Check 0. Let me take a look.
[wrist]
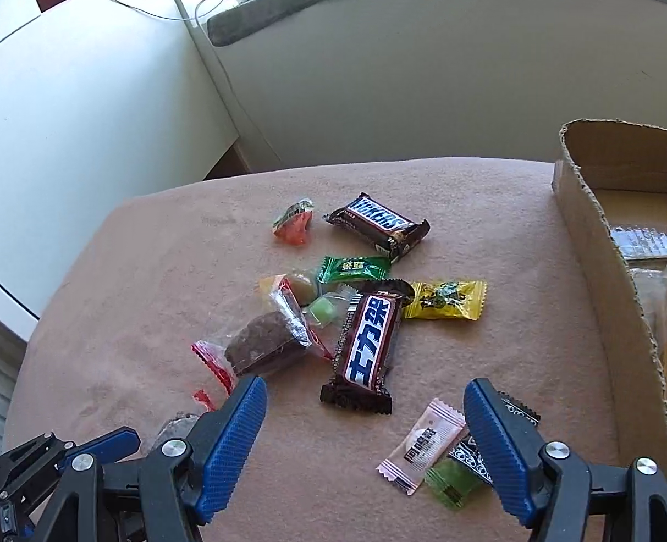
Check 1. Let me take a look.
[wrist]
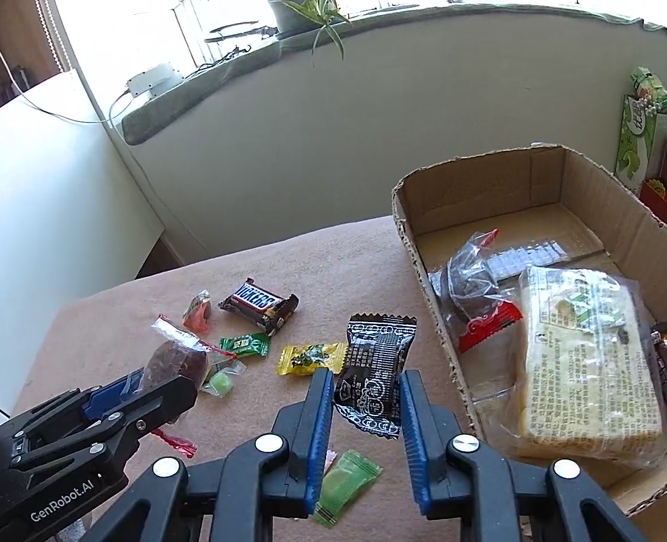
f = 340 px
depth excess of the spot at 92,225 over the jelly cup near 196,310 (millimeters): 296
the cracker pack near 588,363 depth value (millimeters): 124
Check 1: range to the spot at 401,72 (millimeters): 545
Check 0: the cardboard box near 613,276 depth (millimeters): 117
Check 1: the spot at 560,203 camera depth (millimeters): 263
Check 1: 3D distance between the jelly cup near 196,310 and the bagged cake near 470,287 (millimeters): 237
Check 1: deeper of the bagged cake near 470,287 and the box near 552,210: box
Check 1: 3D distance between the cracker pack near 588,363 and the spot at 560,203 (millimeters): 199
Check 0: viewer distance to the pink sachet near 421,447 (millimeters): 144
